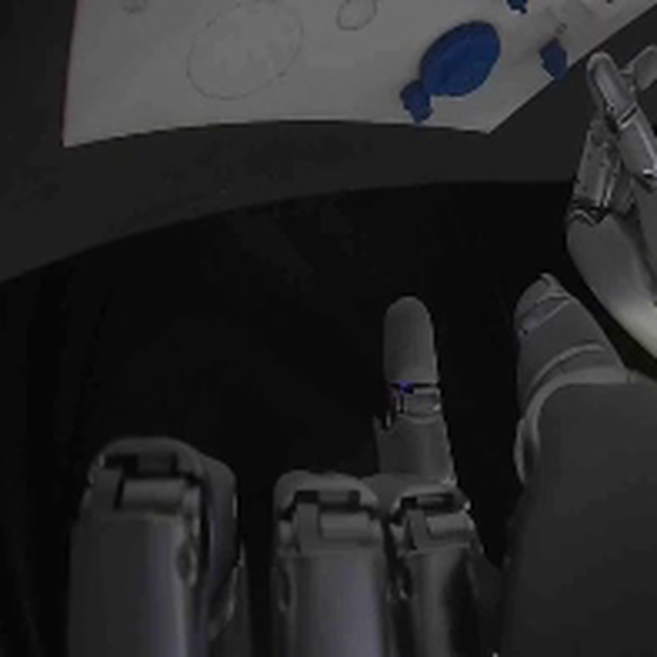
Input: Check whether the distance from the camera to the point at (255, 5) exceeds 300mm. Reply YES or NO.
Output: NO
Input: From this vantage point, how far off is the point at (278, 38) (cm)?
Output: 23.9cm
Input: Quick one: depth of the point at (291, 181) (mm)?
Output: 399mm
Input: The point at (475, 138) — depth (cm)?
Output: 46.2cm
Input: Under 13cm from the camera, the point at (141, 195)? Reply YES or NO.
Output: NO
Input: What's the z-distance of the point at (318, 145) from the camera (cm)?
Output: 36.5cm
